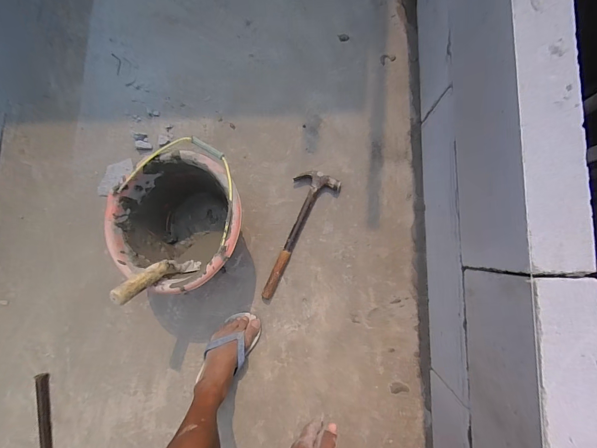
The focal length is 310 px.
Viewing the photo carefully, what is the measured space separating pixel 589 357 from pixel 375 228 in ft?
1.618

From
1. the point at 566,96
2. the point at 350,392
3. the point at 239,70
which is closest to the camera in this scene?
the point at 566,96

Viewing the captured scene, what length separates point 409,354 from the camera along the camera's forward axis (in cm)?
76.1

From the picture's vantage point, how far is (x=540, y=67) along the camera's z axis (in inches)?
15.53

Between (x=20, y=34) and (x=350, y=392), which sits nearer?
(x=350, y=392)

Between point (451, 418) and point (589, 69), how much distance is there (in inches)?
68.65

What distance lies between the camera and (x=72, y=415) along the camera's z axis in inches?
32.90

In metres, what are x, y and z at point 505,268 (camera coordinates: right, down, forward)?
(0.286, 0.061, 0.435)

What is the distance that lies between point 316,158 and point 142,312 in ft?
2.040

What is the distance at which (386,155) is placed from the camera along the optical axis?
0.823m

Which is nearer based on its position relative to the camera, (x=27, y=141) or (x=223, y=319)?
(x=223, y=319)

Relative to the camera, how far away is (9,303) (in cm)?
88.8

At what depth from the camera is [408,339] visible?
2.506ft

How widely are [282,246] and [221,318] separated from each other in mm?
248

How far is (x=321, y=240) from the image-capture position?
817mm

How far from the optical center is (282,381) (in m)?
0.792

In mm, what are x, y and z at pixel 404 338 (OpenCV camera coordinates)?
(258, 279, 765)

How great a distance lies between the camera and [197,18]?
90.4cm

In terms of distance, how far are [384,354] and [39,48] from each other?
127.8 centimetres

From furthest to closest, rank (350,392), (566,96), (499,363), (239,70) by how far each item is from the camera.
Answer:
(239,70) → (350,392) → (499,363) → (566,96)

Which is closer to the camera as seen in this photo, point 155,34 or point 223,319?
point 223,319

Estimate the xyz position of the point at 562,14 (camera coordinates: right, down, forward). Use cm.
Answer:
(33.6, -26.6, 40.0)

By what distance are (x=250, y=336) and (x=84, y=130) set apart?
0.745 metres
